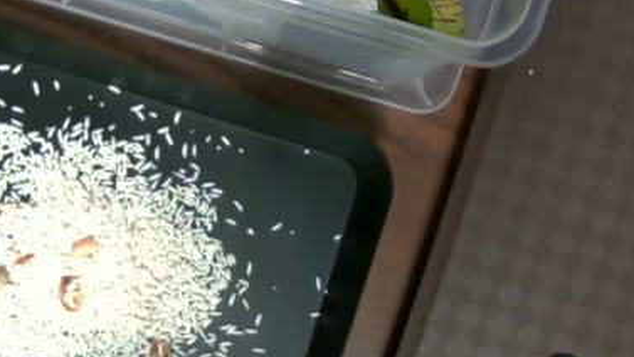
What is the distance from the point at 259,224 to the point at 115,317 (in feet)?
0.29

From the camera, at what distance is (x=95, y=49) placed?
0.885ft

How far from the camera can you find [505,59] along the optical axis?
0.19 meters

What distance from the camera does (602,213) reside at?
0.983 ft

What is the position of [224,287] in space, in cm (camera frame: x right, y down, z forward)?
(-4.8, 5.6, 28.1)

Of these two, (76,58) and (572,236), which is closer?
(76,58)

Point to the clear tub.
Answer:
(501,32)

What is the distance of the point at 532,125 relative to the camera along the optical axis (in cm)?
29.8

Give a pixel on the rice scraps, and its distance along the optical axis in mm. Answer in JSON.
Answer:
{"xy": [54, 260], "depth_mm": 273}

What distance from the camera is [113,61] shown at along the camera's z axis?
0.893 feet

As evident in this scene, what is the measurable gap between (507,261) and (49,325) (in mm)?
242

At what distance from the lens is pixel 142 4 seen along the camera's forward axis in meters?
0.27

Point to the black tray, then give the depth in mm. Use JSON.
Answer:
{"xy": [372, 233], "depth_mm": 276}

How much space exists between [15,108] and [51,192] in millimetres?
47

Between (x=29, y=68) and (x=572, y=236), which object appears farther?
(x=572, y=236)

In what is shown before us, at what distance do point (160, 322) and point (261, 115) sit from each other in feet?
0.39

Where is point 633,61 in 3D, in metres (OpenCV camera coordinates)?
(0.171, -0.063, 0.303)

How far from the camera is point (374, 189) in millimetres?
279

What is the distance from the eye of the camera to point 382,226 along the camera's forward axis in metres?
0.27
